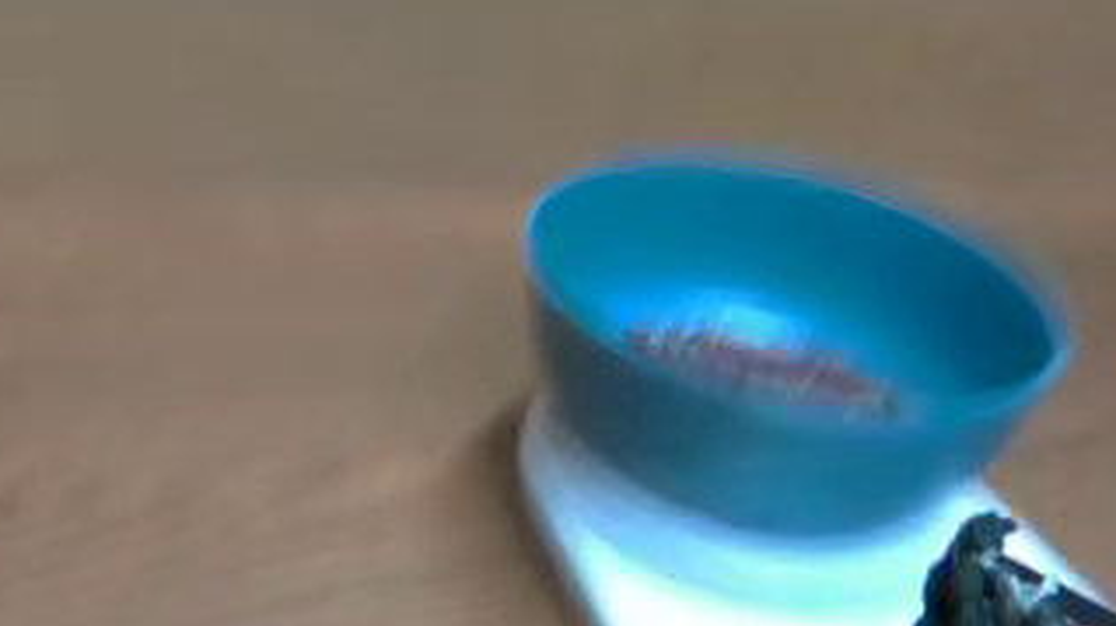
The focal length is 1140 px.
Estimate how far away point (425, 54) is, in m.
0.629
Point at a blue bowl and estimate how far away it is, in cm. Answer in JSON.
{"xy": [757, 250], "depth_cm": 44.5}
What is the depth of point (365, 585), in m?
0.365
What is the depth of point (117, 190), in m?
0.622
